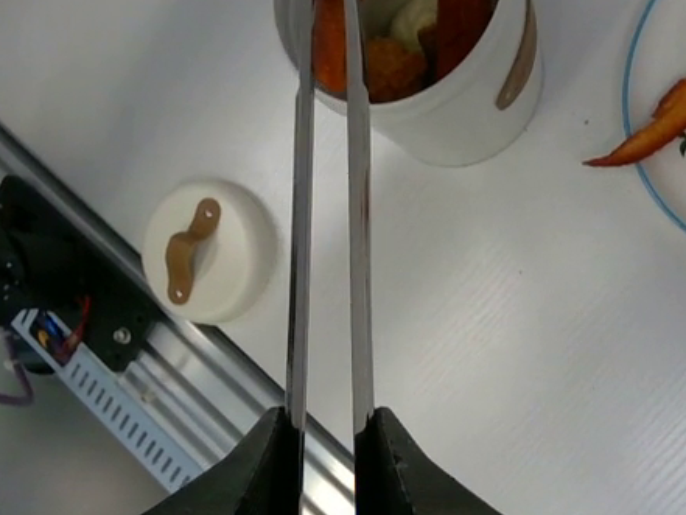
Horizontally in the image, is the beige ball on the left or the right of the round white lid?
right
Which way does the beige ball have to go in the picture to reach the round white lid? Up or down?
down
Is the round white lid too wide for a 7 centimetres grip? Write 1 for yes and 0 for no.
1
